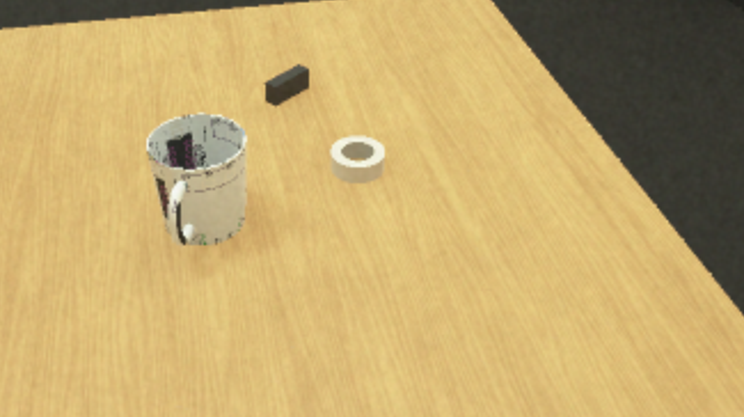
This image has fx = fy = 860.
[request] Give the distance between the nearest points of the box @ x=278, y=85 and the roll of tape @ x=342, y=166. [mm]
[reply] Around 112 millimeters.
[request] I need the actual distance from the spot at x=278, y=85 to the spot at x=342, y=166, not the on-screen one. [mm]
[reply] Around 149 millimeters.
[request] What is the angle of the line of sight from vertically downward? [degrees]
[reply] Around 51 degrees.
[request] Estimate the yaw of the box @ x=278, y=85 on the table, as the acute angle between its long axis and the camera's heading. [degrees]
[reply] Around 38 degrees.
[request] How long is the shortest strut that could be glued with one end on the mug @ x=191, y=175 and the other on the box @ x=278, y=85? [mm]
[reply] Around 157 millimeters.
